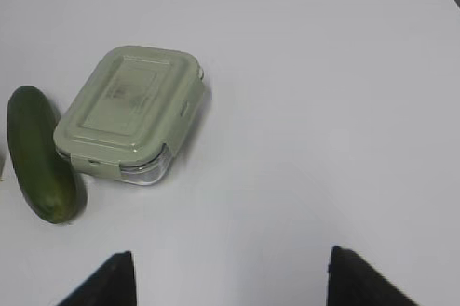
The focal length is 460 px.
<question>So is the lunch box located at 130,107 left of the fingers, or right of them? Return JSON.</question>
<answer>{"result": "left"}</answer>
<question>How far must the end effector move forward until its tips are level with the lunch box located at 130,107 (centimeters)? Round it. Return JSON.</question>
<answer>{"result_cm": 31}</answer>
